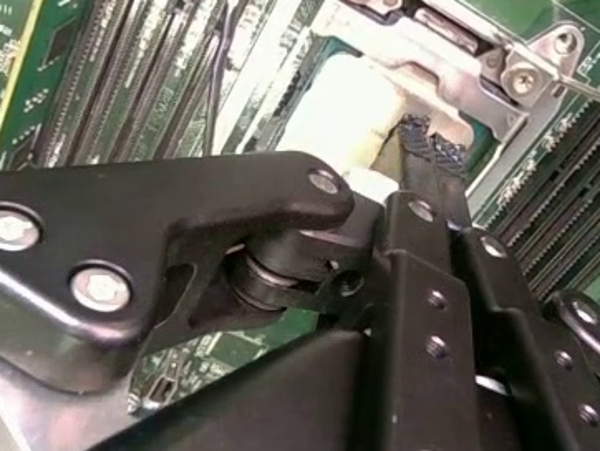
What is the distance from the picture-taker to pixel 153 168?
0.309 ft

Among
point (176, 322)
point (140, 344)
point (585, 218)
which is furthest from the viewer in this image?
point (585, 218)

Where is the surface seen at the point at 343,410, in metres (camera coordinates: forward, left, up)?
(0.075, -0.005, -0.021)

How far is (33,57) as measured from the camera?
5.67 inches

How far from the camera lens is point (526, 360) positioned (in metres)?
0.09

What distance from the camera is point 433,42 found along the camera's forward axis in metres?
0.15

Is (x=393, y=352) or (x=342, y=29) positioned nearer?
(x=393, y=352)

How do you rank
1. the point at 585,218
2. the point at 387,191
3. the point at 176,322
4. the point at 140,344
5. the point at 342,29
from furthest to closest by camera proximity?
the point at 585,218 > the point at 342,29 > the point at 387,191 > the point at 176,322 > the point at 140,344

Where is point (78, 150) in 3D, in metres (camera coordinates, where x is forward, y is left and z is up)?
(0.182, 0.059, 0.020)

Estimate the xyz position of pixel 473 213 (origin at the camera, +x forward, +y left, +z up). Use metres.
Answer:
(0.183, -0.049, 0.003)

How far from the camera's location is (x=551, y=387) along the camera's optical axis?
0.272ft

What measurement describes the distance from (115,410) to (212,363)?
0.16 m

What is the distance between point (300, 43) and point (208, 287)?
3.06 inches

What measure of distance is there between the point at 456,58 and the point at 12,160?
0.11 meters

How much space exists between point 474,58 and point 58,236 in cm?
11.4

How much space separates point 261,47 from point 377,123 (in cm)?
3.4

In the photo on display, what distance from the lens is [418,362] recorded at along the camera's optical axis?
0.251ft

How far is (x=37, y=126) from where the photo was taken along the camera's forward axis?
17.2 centimetres

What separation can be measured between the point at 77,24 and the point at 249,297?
3.44 inches

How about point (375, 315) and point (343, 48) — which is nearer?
point (375, 315)

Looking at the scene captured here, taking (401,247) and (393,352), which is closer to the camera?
(393,352)

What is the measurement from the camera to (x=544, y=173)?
0.17 meters

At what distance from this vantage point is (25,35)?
13.6 centimetres
